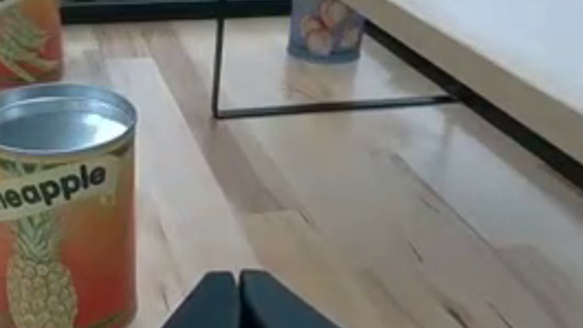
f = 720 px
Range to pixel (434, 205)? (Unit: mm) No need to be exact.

456mm

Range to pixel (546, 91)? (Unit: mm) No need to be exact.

214mm

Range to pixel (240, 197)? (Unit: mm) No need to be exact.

443mm

